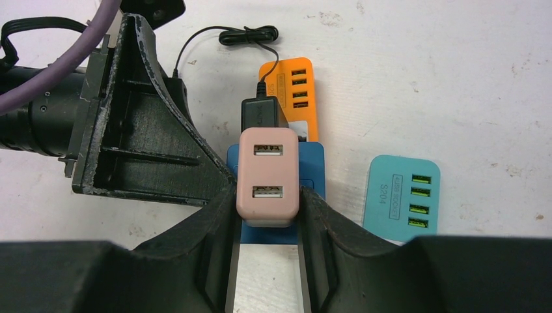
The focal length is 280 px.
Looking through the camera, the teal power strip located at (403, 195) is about 20.3 cm away.
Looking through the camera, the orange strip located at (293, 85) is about 25.5 cm away.
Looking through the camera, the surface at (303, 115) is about 23.9 cm away.
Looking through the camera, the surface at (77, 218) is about 30.4 cm away.
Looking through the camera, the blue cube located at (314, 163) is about 16.7 cm away.
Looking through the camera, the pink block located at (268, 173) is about 11.9 cm away.
